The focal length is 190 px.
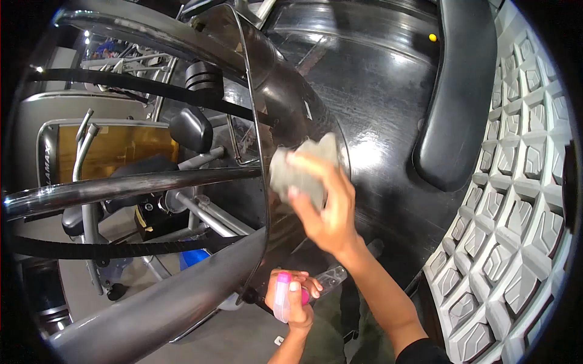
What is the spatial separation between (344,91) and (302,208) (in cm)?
96.0

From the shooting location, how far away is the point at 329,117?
0.978 m

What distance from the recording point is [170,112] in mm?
1599

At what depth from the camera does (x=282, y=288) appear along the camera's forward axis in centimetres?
22.3

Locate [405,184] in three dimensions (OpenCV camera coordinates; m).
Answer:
(0.607, -0.010, 0.852)

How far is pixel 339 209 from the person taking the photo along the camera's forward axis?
0.653 ft

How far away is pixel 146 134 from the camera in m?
1.538

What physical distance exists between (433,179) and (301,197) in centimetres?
52.9

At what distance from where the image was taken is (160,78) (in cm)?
150.8

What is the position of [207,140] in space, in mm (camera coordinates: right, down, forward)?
(-447, -247, 907)

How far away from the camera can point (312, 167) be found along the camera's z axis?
0.178m

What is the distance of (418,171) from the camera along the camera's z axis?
0.510 m

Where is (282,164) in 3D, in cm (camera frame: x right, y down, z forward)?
(-0.8, -2.0, 17.4)

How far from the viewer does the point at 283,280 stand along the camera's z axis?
224mm

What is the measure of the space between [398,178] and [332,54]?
829 mm
